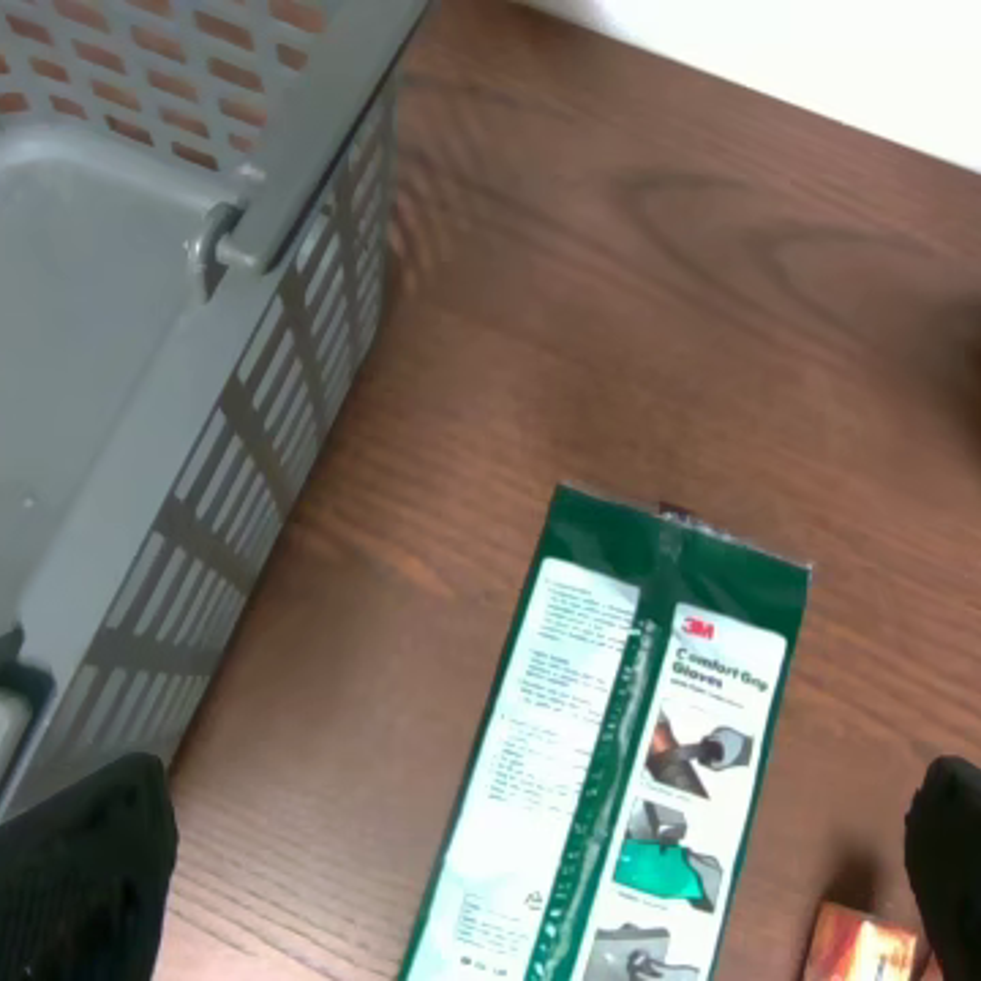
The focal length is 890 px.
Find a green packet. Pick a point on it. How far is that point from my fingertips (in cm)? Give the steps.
Where the fingertips would meet: at (526, 804), depth ≈ 9.5 cm
Green packet: at (587, 873), depth ≈ 40.3 cm
Ahead = object depth - fingertip depth = 40.3 - 9.5 = 30.8 cm
Right of the fingertips ≈ 2.5 cm
Down from the fingertips ≈ 14.1 cm
Straight-line distance = √(ahead² + right² + down²) = √(30.8² + 2.5² + 14.1²) = 34.0 cm
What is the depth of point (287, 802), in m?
0.41
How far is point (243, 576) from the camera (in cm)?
35.3
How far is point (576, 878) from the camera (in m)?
0.40
